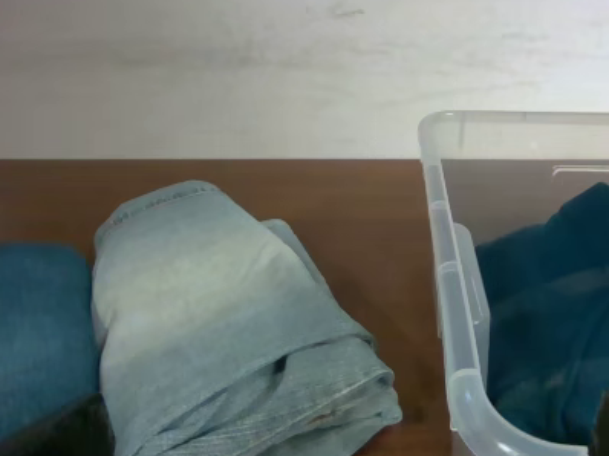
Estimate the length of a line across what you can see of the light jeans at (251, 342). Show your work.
Physical span ≈ 15.0 cm
Edges: (101, 364), (360, 327)
Apparent span = √((360 - 101)² + (364 - 327)²) = 262 px
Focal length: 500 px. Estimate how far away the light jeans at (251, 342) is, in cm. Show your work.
Distance = focal length × physical span / apparent span = 500 × 15.0 / 262 = 28.6 cm
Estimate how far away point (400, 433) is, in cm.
28.8
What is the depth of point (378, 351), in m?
0.347
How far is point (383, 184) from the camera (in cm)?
56.8
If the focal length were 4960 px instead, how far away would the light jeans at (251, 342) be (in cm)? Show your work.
Distance = focal length × physical span / apparent span = 4960 × 15.0 / 262 = 284.0 cm
